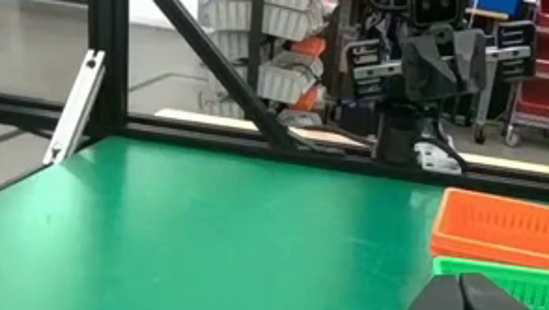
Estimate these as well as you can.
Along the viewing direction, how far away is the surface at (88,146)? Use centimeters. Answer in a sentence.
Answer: Looking through the camera, the surface at (88,146) is about 74.6 centimeters away.
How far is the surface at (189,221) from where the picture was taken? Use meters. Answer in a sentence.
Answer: From where the picture was taken, the surface at (189,221) is about 0.571 meters away.
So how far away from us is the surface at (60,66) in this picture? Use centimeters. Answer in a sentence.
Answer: Seen from the camera, the surface at (60,66) lies at a depth of 359.2 centimeters.
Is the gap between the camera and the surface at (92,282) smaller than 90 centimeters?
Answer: yes
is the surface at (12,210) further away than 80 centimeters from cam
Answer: no
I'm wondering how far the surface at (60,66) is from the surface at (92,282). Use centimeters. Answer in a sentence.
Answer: In the real scene, the surface at (92,282) and the surface at (60,66) are separated by 333.6 centimeters, point to point.
